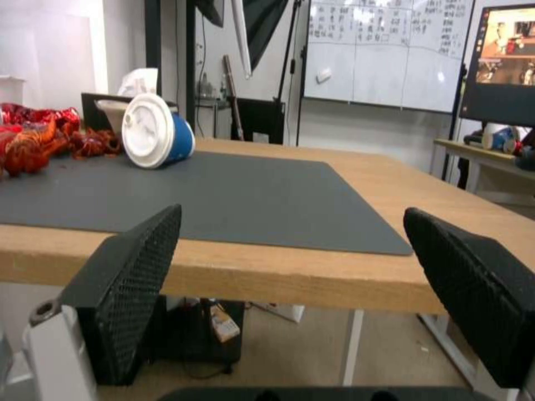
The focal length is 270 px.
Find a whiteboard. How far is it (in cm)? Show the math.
Pixel: (389, 52)
Endpoints: (307, 45), (462, 56)
Span in the image = sqrt((462 - 307)**2 + (56 - 45)**2) = 155 px
Physical span ~ 143.8 cm
Distance = focal length * physical span / span in the image = 270 * 143.8 / 155 = 250.5 cm
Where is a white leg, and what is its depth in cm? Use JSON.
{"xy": [354, 326], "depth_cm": 88.2}
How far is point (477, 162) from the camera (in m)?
1.195
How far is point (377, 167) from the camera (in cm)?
62.1
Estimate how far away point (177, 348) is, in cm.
110.3
